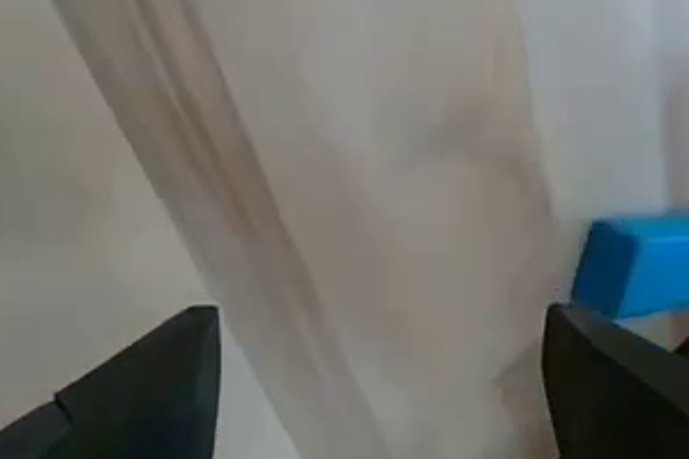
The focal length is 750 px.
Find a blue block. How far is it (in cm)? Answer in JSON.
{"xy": [678, 261], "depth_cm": 20.5}
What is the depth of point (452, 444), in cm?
20.0
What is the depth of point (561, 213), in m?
0.19
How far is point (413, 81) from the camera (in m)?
0.15
